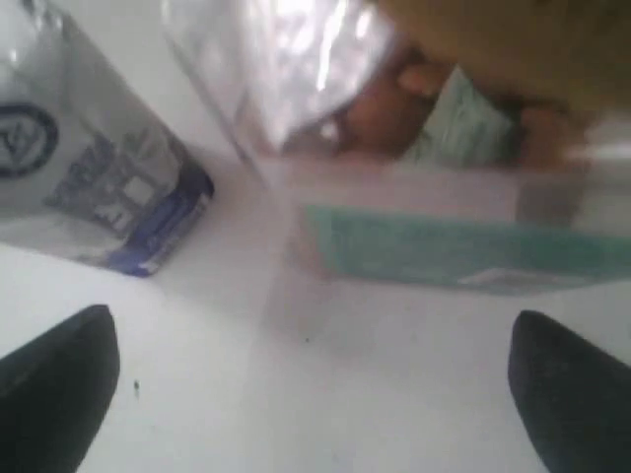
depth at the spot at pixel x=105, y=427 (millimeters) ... 168
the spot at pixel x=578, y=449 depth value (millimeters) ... 94
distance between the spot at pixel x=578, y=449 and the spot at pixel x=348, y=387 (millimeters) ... 84
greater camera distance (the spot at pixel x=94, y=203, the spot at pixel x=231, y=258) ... spot at pixel x=231, y=258
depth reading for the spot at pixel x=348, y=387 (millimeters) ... 166
